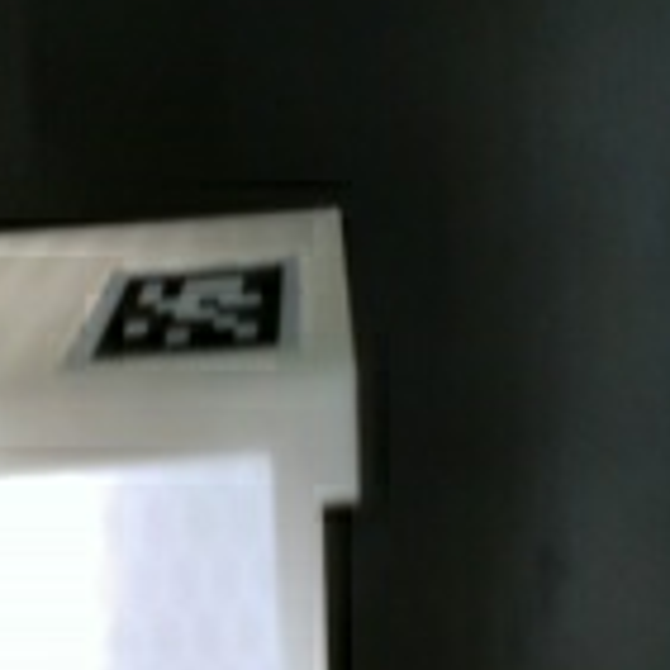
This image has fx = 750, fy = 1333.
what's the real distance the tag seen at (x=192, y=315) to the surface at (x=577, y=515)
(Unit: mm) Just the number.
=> 69
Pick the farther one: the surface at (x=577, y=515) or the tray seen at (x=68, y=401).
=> surface at (x=577, y=515)
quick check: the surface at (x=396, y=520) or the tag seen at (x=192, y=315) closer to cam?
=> tag seen at (x=192, y=315)
